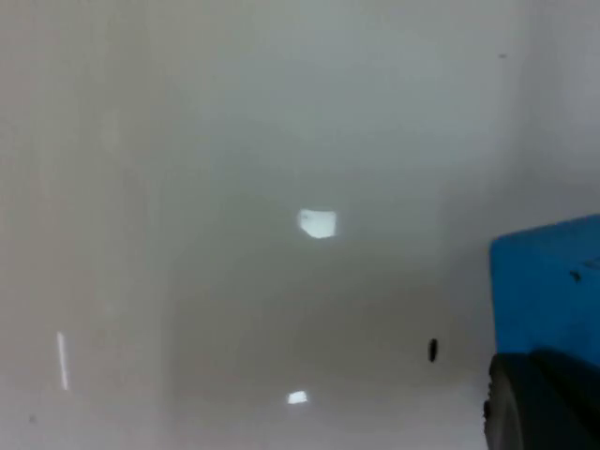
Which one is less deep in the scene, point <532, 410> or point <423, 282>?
point <532, 410>
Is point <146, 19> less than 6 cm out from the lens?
no
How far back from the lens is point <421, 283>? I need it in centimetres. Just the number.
14.4
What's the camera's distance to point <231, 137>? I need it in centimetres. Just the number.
12.8
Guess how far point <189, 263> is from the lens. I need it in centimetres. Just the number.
12.8
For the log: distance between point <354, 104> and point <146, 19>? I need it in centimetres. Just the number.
5.0
